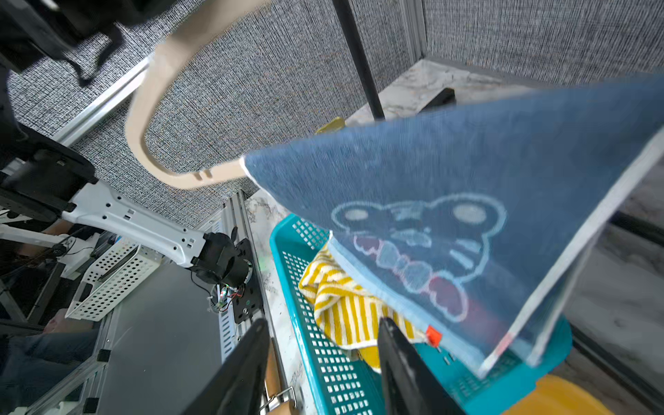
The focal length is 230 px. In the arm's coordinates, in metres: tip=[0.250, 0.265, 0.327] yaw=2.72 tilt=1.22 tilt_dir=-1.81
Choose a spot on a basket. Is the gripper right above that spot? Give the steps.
Basket: at (334, 381)
Spot straight below the gripper: (425, 393)
Gap right in the picture ~ -0.101 m
Gap up in the picture ~ 0.010 m
Picture right, in the arm's axes = (cos(yaw), sin(yaw)) = (cos(2.72), sin(2.72)) = (-0.912, 0.409)
Picture up, in the arm's axes = (-sin(yaw), cos(yaw)) = (-0.409, -0.912)
Move = gap right * picture right + gap up * picture up = -0.101 * (-0.912, 0.409) + 0.010 * (-0.409, -0.912) = (0.088, -0.050) m
New position = tip + move = (0.250, 0.265) + (0.088, -0.050) = (0.338, 0.215) m
Distance to move = sqrt(0.088**2 + (-0.050)**2) = 0.101 m
Lined up (within 0.02 m)? 0.101 >= 0.02, so no
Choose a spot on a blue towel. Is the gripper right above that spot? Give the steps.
Blue towel: at (449, 172)
Spot straight below the gripper: (425, 393)
Gap right in the picture ~ 0.073 m
Gap up in the picture ~ 0.084 m
Picture right, in the arm's axes = (cos(yaw), sin(yaw)) = (cos(2.72), sin(2.72)) = (-0.912, 0.409)
Picture up, in the arm's axes = (-sin(yaw), cos(yaw)) = (-0.409, -0.912)
Move = gap right * picture right + gap up * picture up = 0.073 * (-0.912, 0.409) + 0.084 * (-0.409, -0.912) = (-0.101, -0.047) m
New position = tip + move = (0.250, 0.265) + (-0.101, -0.047) = (0.149, 0.218) m
Distance to move = sqrt((-0.101)**2 + (-0.047)**2) = 0.111 m
Lined up (within 0.02 m)? 0.111 >= 0.02, so no
